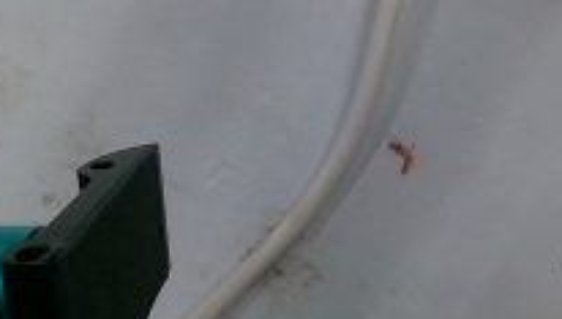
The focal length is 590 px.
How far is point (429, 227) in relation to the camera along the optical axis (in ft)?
0.617

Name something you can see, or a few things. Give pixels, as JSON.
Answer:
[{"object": "white round cable", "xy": [356, 121]}]

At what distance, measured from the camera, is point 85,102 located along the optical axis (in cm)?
20.1

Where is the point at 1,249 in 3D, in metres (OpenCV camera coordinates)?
(-0.038, 0.012, 0.083)

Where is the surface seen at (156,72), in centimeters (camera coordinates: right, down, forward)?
(-4.0, -2.9, 19.8)

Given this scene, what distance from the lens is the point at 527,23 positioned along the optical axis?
7.17 inches

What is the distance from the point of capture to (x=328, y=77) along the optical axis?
191mm

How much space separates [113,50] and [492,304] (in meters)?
0.149

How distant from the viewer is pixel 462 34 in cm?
18.5

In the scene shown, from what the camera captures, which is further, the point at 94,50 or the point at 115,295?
the point at 94,50

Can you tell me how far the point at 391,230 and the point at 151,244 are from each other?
102 mm

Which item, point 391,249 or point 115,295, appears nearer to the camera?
point 115,295

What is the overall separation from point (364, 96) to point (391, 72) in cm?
1.3

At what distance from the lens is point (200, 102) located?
0.644 ft

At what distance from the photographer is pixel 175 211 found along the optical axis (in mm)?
199

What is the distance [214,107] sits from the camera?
19.6cm

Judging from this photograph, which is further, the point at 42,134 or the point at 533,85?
the point at 42,134

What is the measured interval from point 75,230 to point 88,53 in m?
0.135
